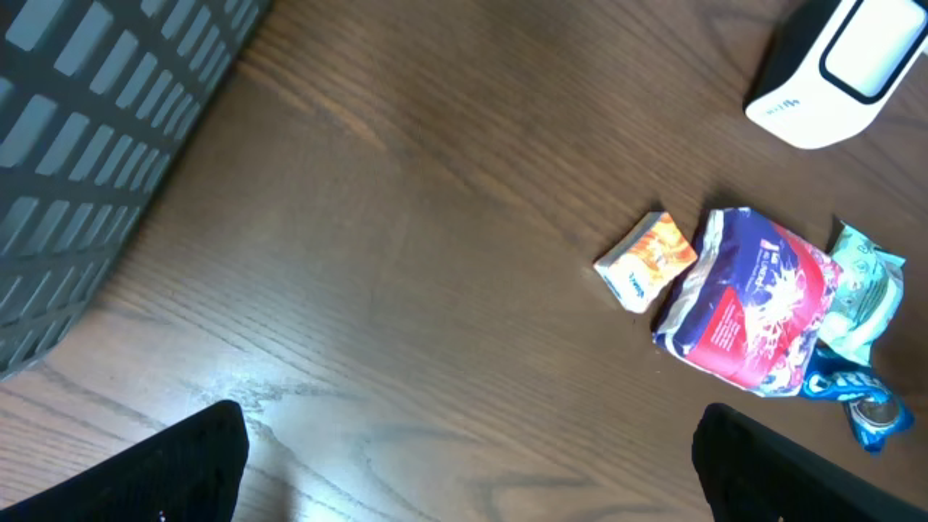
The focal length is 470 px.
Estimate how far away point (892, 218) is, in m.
0.481
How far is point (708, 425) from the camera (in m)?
0.090
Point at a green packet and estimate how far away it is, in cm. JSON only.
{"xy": [864, 305], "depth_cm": 42.5}
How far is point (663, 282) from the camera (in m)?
0.388
